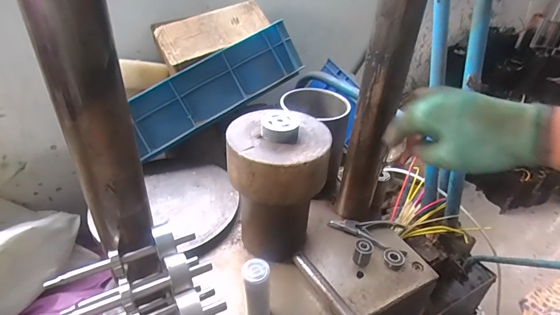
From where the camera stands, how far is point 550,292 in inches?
35.94

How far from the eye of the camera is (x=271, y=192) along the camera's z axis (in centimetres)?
46.4

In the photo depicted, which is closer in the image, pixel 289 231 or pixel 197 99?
pixel 289 231

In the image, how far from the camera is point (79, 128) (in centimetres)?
32.9

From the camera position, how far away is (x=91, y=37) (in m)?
0.293

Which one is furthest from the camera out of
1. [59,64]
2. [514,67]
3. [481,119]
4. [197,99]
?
[514,67]

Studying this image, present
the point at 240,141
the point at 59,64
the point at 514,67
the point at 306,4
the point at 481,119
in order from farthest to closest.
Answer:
the point at 514,67
the point at 306,4
the point at 240,141
the point at 481,119
the point at 59,64

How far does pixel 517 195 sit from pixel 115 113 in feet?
5.178

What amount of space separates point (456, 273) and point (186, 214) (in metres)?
0.554

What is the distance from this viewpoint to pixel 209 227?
60.5cm

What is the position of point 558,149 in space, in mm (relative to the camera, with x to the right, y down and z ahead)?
(256, -7, 322)

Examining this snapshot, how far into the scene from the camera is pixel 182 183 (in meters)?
0.696

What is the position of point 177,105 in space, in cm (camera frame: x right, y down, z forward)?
(-20.7, -10.5, 70.7)

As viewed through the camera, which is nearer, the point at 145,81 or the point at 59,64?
the point at 59,64

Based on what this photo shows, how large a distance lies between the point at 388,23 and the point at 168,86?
0.438 meters

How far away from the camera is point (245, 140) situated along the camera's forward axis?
476 mm

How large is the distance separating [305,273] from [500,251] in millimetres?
1075

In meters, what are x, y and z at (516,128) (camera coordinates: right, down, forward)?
(0.217, -0.026, 0.322)

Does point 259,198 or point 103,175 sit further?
point 259,198

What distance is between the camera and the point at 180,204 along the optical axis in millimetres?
645

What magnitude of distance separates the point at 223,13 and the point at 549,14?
1.366m

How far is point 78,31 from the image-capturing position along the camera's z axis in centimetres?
28.6

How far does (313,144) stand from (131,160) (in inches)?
9.05
